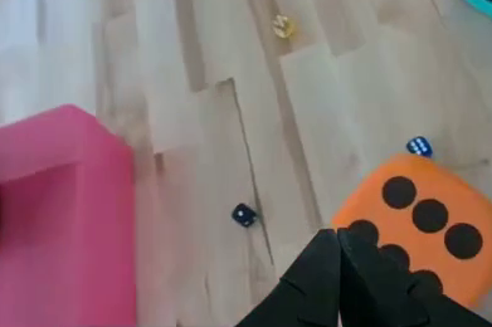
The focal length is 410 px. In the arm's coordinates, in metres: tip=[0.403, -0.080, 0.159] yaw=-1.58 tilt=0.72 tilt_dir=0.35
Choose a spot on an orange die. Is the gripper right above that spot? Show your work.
Orange die: at (429, 238)
Going straight down, the gripper lands at: (395, 279)
Offset right in the image ≈ 0.024 m
Offset up in the image ≈ 0.014 m
Image right, in the arm's axes = (cos(yaw), sin(yaw)) = (cos(-1.58), sin(-1.58)) = (-0.009, -1.000)
Image up, in the arm's axes = (-sin(yaw), cos(yaw)) = (1.000, -0.009)
Move = offset right · image right + offset up · image up = 0.024 · (-0.009, -1.000) + 0.014 · (1.000, -0.009) = (0.014, -0.024) m
New position = tip + move = (0.403, -0.080) + (0.014, -0.024) = (0.417, -0.104) m
Length of the move = √(0.014² + (-0.024)²) = 0.028 m
Lined up (within 0.02 m)? 0.028 ≥ 0.02, so no
